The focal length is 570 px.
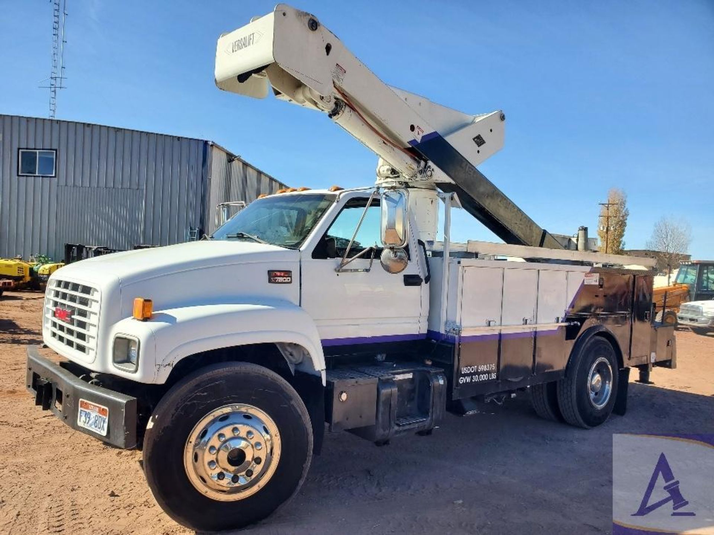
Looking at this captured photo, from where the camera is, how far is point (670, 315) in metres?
19.0

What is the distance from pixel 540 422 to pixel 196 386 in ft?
15.9

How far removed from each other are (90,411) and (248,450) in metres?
1.03

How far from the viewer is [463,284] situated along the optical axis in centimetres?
527

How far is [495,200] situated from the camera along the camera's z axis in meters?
6.66

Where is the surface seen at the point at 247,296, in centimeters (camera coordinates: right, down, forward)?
(-79, 21, 411)

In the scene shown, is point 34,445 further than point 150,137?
No

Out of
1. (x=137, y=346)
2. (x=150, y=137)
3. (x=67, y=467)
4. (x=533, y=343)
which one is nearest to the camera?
(x=137, y=346)

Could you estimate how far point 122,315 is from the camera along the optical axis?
12.0 feet

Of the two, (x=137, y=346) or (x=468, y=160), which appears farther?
(x=468, y=160)

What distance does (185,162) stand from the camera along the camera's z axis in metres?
18.8

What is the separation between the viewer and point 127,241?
18.9 meters

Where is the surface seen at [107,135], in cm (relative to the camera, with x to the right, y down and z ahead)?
(-823, -437, 1878)

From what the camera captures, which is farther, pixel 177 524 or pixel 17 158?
pixel 17 158

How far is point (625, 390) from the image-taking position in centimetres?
730

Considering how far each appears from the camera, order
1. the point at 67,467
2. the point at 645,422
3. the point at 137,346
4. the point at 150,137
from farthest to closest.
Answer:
the point at 150,137 > the point at 645,422 > the point at 67,467 > the point at 137,346

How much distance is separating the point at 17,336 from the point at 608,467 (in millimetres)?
9495

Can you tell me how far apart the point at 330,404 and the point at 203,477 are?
110 cm

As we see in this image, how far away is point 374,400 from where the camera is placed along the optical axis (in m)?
4.53

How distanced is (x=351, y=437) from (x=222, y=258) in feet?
9.03

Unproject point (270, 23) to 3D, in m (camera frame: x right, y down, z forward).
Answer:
(-0.70, -1.98, 4.63)

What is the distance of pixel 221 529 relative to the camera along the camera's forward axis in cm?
367

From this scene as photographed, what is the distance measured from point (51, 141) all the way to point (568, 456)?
18.9 metres
